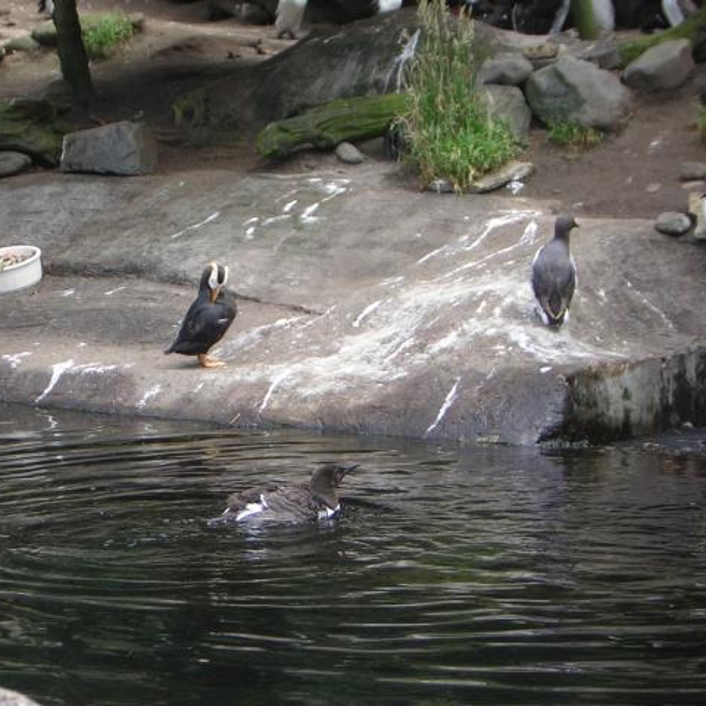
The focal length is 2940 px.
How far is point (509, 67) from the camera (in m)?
13.130
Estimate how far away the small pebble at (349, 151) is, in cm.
1105.0
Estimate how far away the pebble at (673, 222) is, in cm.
1040.0
